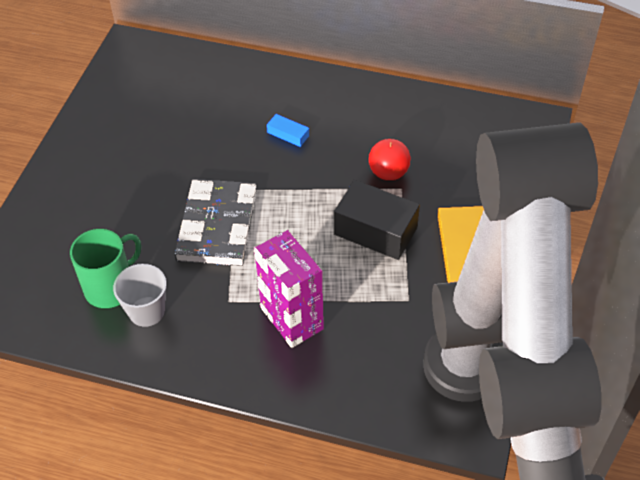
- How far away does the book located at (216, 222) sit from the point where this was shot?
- It's 178 cm away.
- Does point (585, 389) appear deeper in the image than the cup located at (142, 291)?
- No
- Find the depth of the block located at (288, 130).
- I'd say 192 cm.
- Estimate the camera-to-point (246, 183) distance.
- About 184 cm.
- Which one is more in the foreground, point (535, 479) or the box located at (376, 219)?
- Point (535, 479) is in front.
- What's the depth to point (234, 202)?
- Roughly 181 cm.
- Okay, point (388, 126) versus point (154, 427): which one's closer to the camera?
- Looks like point (388, 126).
